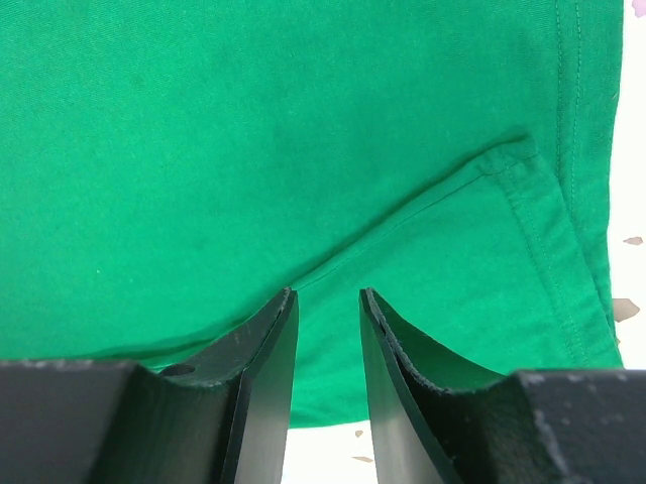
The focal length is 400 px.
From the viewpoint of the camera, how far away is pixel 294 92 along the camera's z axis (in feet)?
0.55

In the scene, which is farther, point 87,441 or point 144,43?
point 144,43

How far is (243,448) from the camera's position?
0.205 ft

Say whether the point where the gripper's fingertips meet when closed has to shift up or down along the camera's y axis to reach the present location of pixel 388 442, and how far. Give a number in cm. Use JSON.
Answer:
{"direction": "down", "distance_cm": 2.2}

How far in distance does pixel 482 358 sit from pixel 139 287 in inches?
8.13

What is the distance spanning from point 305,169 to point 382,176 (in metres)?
0.04

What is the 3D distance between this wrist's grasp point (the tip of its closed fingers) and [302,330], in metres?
0.09

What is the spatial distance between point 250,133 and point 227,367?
0.13 m

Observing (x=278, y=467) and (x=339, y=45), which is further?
(x=339, y=45)

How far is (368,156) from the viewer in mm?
178

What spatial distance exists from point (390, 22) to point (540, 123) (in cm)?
7.3

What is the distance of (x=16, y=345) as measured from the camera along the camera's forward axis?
0.904 ft

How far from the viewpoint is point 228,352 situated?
0.09m

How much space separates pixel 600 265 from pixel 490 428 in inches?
7.44

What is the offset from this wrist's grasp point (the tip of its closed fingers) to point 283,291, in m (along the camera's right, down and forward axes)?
(-0.015, -0.003, -0.011)

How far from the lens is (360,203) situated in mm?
190

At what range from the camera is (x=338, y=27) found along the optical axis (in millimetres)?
153

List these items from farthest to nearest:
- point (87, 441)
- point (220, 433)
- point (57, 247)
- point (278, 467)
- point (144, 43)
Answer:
point (57, 247) > point (144, 43) > point (278, 467) > point (220, 433) > point (87, 441)

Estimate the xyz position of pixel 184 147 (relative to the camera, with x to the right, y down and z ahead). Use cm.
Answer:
(-6.9, -4.8, 18.7)

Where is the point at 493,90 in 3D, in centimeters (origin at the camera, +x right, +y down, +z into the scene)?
(6.5, -6.3, 15.7)

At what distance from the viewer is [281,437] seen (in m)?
0.10

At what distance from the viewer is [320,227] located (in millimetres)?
200

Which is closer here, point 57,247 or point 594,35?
point 594,35

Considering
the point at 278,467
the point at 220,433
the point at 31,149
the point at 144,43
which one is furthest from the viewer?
the point at 31,149

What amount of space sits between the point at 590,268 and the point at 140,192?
8.91 inches

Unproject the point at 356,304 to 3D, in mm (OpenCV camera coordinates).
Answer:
(14, 31, 221)

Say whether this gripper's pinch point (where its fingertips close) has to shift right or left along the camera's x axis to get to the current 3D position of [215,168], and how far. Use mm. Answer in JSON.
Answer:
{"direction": "left", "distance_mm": 54}
